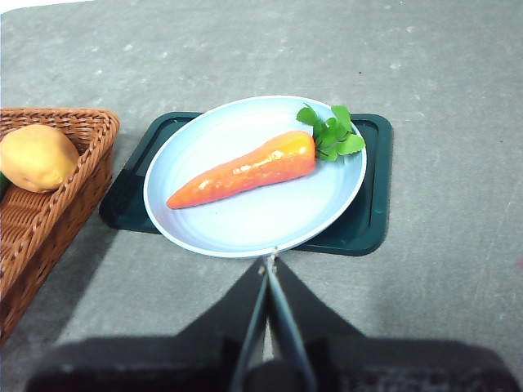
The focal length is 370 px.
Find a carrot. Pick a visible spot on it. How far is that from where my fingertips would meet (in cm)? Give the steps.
Where the fingertips would meet: pixel (270, 283), depth ≈ 12.3 cm
Carrot: pixel (244, 170), depth ≈ 31.5 cm
Ahead = object depth − fingertip depth = 31.5 − 12.3 = 19.2 cm
Right of the fingertips ≈ -2.1 cm
Down from the fingertips ≈ -5.1 cm
Distance = √(ahead² + right² + down²) = √(19.2² + (-2.1)² + (-5.1)²) = 20.0 cm
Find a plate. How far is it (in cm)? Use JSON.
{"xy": [244, 225], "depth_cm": 31.2}
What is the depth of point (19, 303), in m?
0.288
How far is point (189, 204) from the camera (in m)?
0.325
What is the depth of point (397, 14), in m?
0.501
